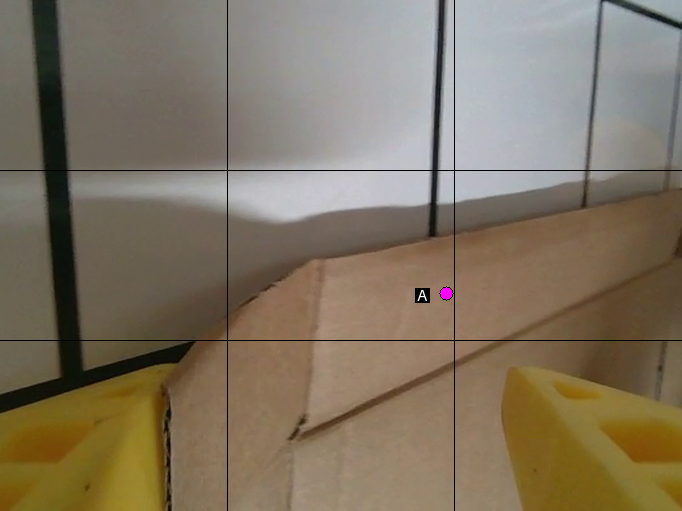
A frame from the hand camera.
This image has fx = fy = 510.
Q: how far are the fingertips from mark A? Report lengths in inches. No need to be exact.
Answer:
3
